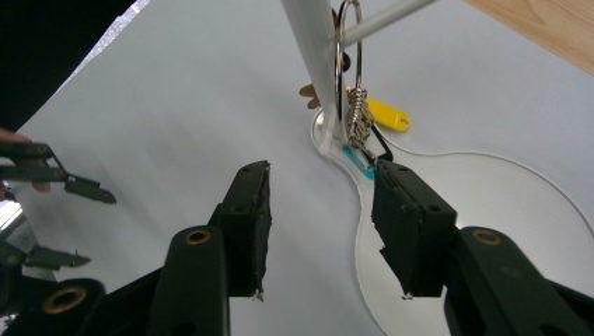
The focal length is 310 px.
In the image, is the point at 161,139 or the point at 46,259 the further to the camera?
the point at 161,139

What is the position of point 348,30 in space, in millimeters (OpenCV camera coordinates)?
(25, -67, 148)

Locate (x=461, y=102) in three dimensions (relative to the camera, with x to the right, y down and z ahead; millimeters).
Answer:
(145, -57, 266)

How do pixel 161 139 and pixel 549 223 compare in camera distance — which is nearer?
pixel 549 223

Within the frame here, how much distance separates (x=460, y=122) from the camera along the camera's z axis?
263 mm

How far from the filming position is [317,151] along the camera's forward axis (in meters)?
0.290

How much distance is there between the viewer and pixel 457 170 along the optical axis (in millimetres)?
250

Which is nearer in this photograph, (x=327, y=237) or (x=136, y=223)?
(x=327, y=237)

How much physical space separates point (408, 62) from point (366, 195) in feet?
0.441

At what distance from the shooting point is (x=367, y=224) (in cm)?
25.3

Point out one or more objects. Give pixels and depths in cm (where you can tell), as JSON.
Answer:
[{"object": "yellow tag", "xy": [391, 115], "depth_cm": 26.7}, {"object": "key ring", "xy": [349, 42]}]

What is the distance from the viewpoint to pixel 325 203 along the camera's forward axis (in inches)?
10.90

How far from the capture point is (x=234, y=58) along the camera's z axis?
0.339 meters

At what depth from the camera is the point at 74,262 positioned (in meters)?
0.240

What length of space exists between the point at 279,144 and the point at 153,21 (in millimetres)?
245

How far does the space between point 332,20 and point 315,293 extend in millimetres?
214

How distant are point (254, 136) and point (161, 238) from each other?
0.465 ft

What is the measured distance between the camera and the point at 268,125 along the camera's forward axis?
12.20 inches
